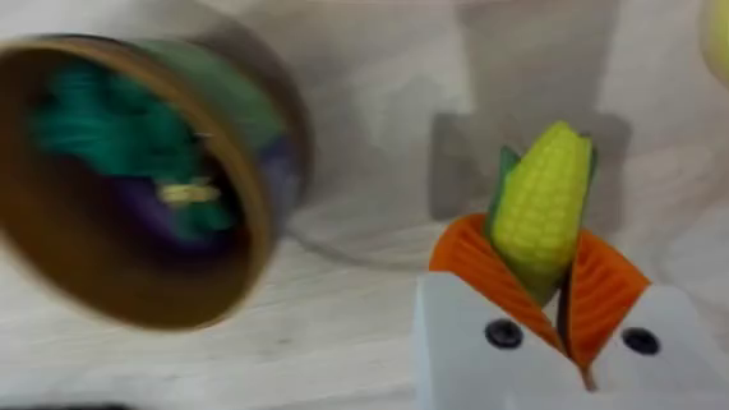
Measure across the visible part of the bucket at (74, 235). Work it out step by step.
Real size ≈ 14.1 cm
Opposite edges: (154, 41), (154, 328)
Size in pixels = 328 − 41 = 287 px
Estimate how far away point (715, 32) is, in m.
0.226
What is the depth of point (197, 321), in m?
0.238
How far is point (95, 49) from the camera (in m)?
0.177
